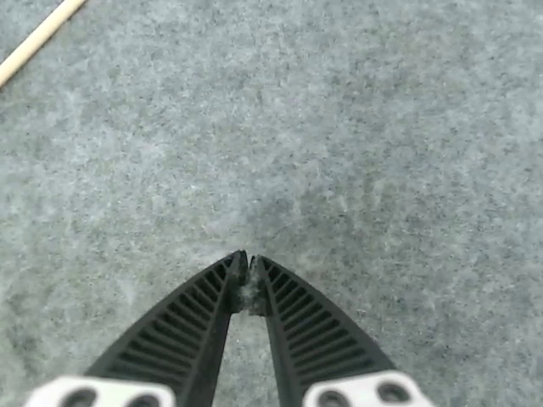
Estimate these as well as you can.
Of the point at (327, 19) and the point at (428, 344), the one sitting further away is the point at (327, 19).
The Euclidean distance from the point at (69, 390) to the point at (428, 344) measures 12.9 centimetres.
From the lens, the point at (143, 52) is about 17.9 centimetres away.
